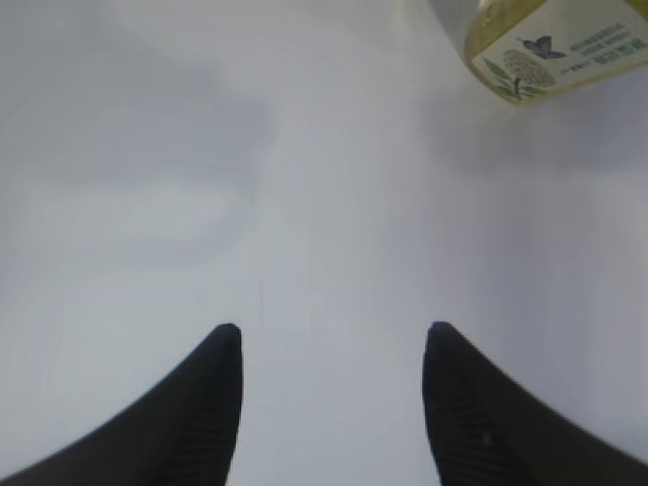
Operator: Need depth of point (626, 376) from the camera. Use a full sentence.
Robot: The camera sees point (626, 376) at a depth of 30.5 centimeters.
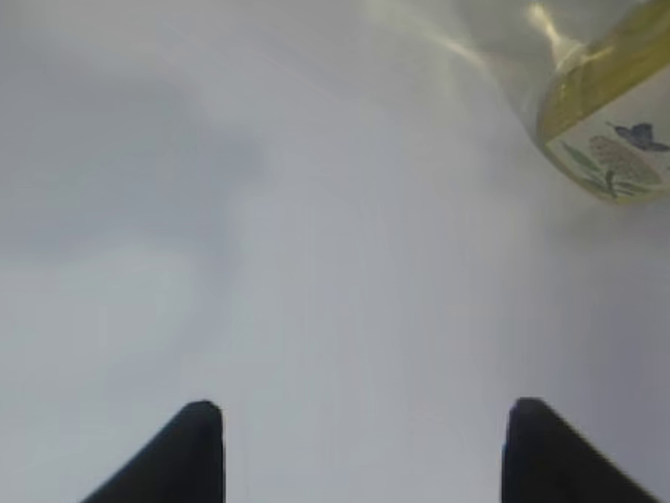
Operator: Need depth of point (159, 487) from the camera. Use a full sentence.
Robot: The camera sees point (159, 487) at a depth of 9.0 centimeters.
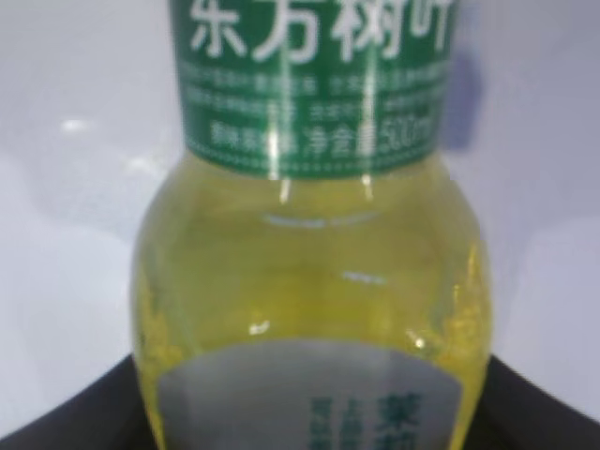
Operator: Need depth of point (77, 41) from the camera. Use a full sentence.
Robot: The camera sees point (77, 41) at a depth of 11.9 centimeters.
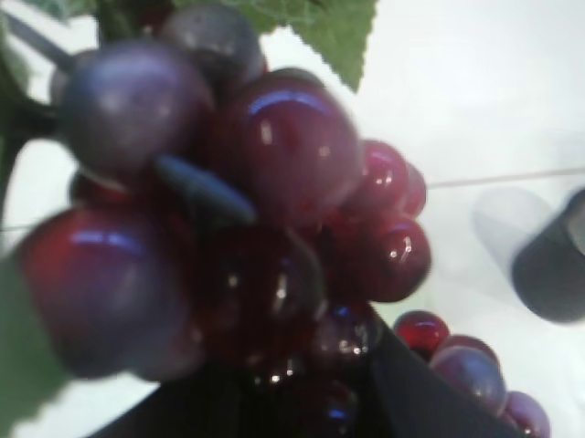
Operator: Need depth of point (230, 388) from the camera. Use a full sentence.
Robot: The camera sees point (230, 388) at a depth of 7.5 centimeters.
